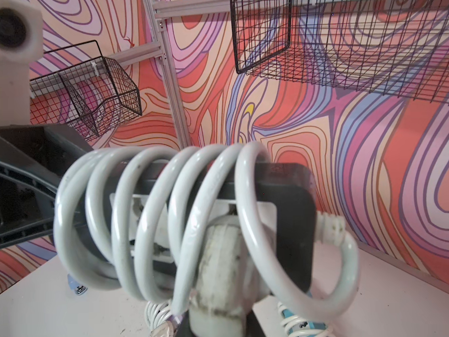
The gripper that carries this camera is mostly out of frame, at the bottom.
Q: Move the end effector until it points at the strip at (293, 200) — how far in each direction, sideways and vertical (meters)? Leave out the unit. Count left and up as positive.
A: -0.028, +0.048
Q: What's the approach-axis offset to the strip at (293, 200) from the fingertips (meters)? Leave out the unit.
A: 0.012
